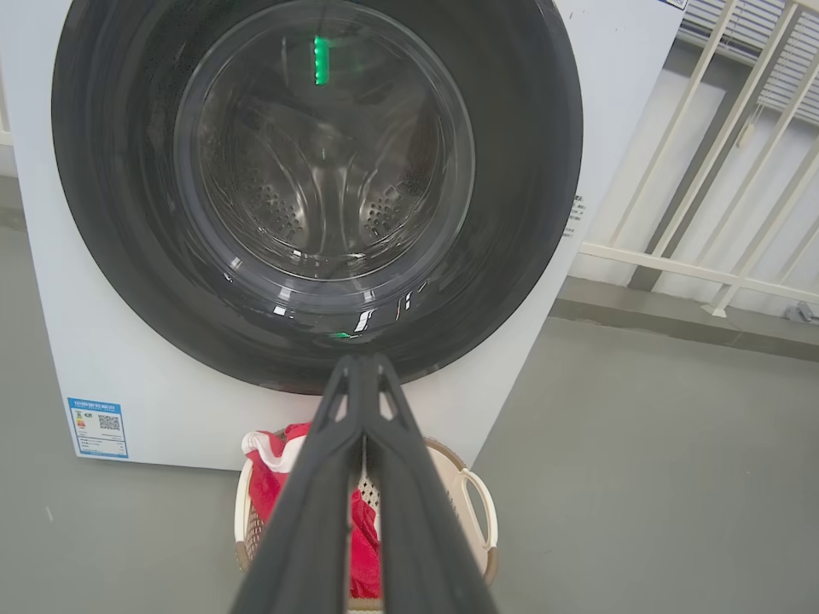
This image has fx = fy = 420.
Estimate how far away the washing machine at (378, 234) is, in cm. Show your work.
Real size ≈ 61.9 cm
Endpoints: (29, 234), (582, 234)
Apparent size = 582 - 29 = 553 px
Depth = focal length · real size / apparent size = 420 · 61.9 / 553 = 47.0 cm
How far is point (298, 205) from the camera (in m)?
0.488
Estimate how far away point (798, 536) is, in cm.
80.3
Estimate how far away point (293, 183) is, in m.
0.474
